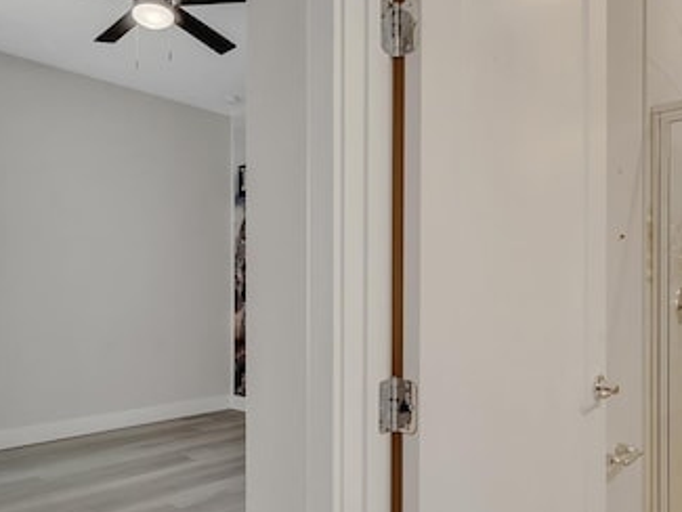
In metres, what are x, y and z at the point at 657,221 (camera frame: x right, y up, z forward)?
(1.22, 0.13, 2.33)

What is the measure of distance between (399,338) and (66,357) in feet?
13.6

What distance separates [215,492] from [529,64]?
112 inches

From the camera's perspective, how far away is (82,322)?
456 cm

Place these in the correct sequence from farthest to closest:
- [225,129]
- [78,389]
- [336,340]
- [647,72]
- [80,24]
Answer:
[225,129] > [78,389] > [80,24] > [647,72] > [336,340]

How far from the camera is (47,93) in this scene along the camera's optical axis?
440 cm

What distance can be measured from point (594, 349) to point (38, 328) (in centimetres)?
400

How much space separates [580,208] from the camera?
148 centimetres

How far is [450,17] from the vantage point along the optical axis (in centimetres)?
103

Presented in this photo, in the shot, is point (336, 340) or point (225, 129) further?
point (225, 129)

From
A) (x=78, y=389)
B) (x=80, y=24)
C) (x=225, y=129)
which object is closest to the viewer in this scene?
(x=80, y=24)

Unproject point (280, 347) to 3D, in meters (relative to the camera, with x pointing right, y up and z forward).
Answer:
(-0.10, -0.15, 0.95)

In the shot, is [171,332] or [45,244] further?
[171,332]

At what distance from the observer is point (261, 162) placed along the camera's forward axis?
991 mm

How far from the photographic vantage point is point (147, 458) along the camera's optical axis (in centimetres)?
387

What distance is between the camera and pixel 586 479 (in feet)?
4.89

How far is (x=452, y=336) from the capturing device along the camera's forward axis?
1023 mm

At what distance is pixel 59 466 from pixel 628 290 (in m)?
3.43

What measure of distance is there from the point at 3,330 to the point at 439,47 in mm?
4112

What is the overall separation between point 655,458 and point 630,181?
1.05 m

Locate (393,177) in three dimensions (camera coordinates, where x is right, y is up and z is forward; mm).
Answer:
(85, 128, 985)

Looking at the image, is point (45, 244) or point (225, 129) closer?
point (45, 244)

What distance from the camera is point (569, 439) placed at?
1405mm
